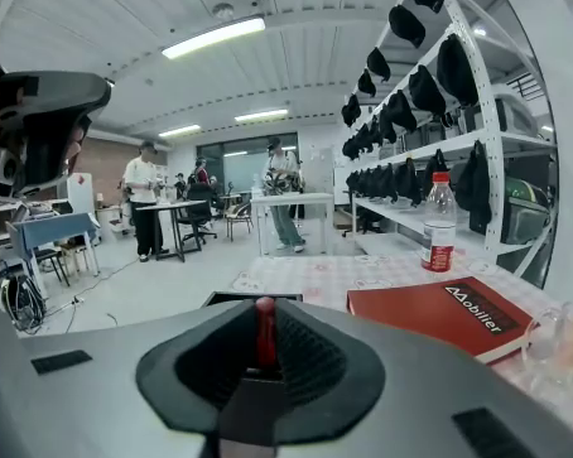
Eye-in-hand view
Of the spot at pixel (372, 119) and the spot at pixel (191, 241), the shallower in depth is the spot at pixel (372, 119).
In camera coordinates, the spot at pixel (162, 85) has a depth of 2.36 m.
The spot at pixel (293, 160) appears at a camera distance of 2.47 m.
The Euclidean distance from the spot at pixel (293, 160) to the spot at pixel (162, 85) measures 2.77 m.
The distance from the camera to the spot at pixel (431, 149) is 0.76 m.
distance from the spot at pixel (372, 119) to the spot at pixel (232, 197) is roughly 3.91 m
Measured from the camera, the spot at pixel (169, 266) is 2.18 m away.
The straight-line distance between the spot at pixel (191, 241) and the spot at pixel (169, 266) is 1.05 m.
